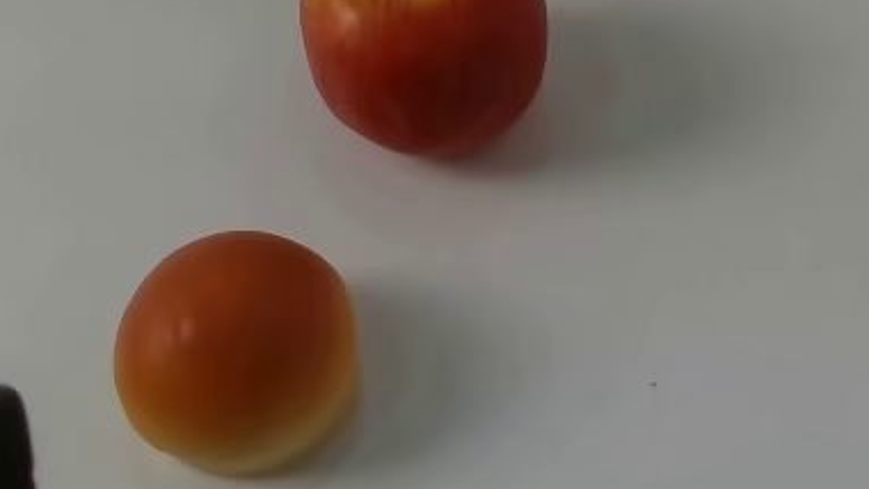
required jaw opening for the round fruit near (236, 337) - 6.3 cm
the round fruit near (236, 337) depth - 35.8 cm
